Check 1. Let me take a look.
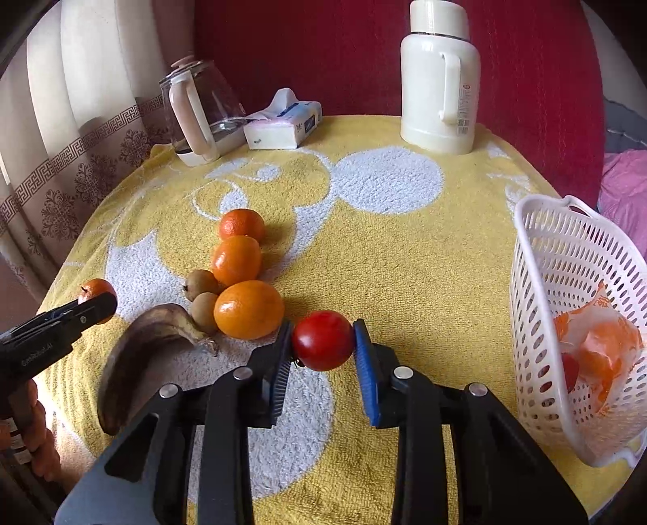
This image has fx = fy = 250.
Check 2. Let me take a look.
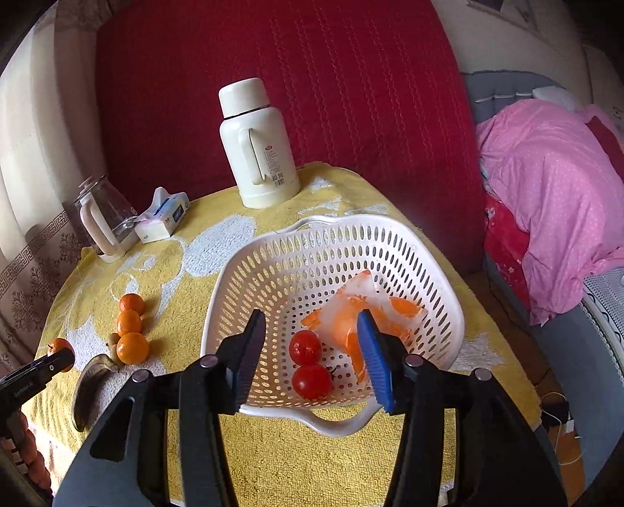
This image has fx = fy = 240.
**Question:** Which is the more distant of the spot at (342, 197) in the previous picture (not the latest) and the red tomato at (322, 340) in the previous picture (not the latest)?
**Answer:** the spot at (342, 197) in the previous picture (not the latest)

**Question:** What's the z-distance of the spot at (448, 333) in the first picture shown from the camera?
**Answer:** roughly 14.1 cm

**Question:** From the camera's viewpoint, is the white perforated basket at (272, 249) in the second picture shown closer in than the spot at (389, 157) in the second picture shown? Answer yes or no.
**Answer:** yes

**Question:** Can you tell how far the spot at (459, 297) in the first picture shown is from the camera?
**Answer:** roughly 15.6 cm

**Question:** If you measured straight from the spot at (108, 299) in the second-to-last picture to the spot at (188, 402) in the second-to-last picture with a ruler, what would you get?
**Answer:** roughly 14.1 cm

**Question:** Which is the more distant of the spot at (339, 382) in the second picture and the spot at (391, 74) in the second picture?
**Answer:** the spot at (391, 74) in the second picture

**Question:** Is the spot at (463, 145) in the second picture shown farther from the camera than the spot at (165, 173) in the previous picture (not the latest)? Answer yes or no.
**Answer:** yes

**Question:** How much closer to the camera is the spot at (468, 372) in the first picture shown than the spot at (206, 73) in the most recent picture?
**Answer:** 58.8 cm

